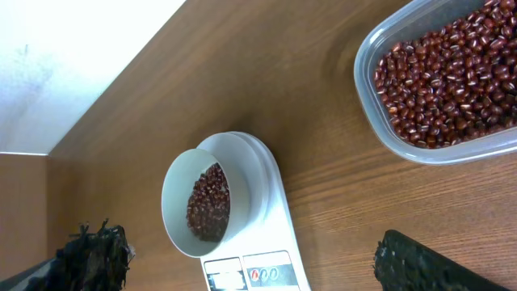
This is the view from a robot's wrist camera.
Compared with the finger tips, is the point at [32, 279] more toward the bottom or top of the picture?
The point at [32, 279] is nearer the bottom of the picture than the finger tips.
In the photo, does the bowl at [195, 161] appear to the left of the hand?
Yes
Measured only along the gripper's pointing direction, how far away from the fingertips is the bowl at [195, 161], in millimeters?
About 218 millimeters.
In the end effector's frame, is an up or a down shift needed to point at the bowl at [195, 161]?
Go down.
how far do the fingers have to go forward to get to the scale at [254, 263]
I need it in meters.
Around 0.156 meters forward.
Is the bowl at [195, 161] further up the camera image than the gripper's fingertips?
Yes.
